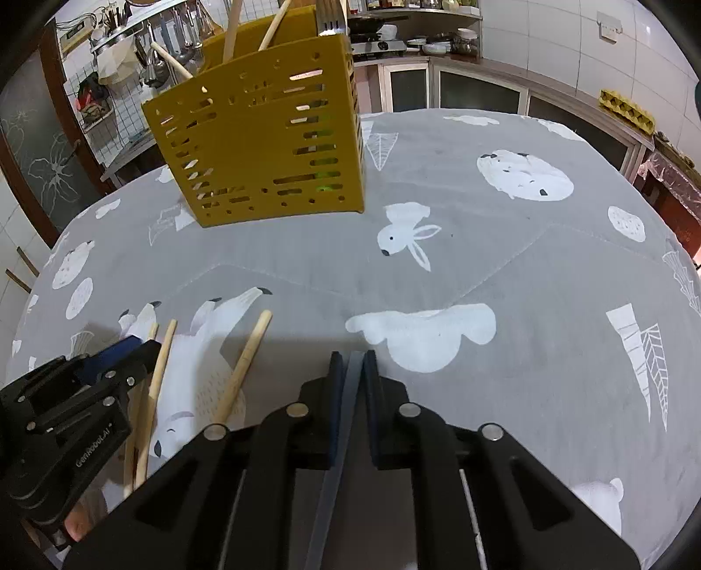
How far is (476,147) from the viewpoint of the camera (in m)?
0.24

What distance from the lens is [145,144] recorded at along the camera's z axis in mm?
626

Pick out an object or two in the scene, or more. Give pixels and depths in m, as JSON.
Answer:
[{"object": "yellow slotted plastic utensil holder", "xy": [263, 149], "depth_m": 0.161}, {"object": "thin grey flat utensil handle", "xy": [346, 438], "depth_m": 0.107}]

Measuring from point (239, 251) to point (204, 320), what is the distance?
6.0 cm

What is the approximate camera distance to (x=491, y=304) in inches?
5.40

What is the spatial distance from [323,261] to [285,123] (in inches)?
3.74

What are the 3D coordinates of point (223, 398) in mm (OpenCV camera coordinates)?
(-67, 58, 122)

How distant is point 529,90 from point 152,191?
1244 mm

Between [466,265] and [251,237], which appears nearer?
[466,265]

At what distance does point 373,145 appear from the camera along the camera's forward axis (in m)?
0.26

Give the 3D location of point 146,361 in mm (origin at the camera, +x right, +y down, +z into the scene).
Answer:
(-129, 46, 129)

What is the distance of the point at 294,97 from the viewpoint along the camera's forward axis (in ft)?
0.43

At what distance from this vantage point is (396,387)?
3.58 inches

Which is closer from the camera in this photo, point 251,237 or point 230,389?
point 230,389

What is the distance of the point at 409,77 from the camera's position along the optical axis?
3.312 ft

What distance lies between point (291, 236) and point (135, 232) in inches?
8.66

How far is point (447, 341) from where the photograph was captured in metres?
0.13

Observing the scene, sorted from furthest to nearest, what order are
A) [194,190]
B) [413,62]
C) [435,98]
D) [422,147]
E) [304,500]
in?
[435,98], [413,62], [422,147], [194,190], [304,500]
